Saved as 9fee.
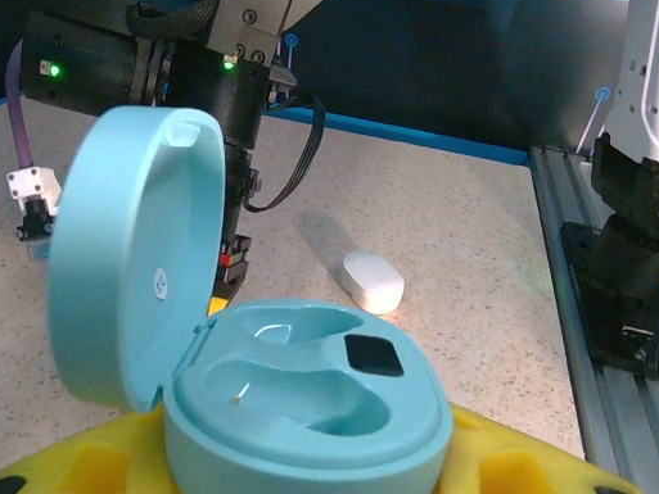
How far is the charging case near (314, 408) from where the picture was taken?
73mm

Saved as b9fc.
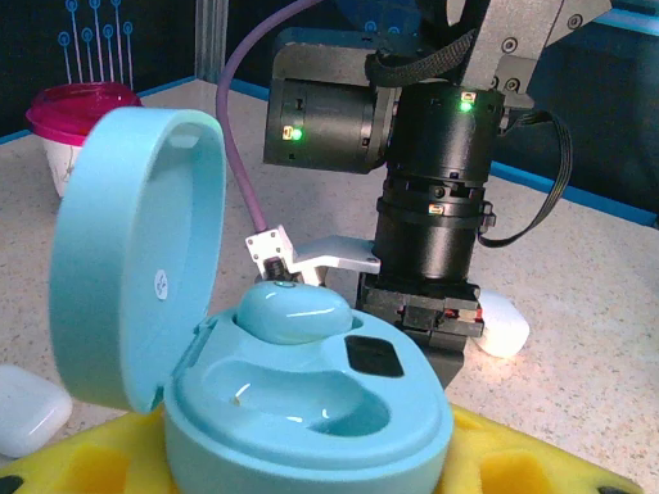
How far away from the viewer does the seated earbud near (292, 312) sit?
80mm

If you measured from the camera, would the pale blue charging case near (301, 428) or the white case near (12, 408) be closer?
the pale blue charging case

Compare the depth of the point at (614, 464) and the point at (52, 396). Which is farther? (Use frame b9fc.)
the point at (614, 464)

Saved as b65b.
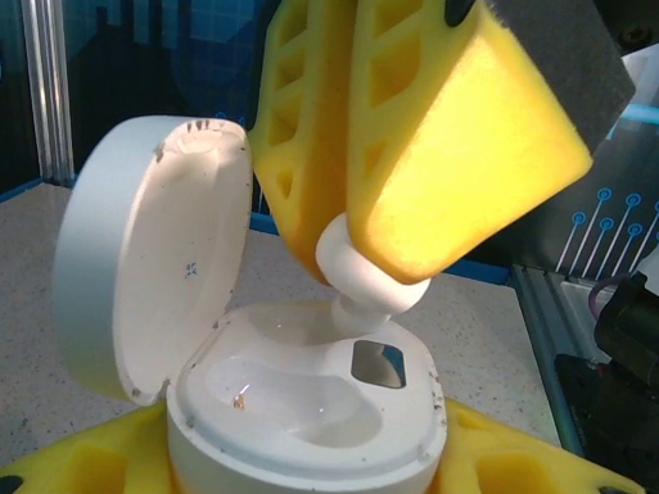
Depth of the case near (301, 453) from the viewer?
56mm

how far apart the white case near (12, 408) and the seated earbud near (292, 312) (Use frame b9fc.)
264mm

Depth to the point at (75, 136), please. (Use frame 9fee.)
597mm

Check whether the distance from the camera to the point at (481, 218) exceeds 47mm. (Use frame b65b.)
yes

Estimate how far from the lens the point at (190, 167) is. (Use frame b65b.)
72mm

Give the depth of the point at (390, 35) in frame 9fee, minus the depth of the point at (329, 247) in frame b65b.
605mm

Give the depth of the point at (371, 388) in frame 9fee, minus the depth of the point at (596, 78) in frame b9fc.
-580mm

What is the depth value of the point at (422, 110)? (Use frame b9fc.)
252mm

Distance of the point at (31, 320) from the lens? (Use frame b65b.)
463mm

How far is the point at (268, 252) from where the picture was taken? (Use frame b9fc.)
283mm

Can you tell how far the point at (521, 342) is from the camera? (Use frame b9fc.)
389mm

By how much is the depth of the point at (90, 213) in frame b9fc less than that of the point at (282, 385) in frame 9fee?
26mm

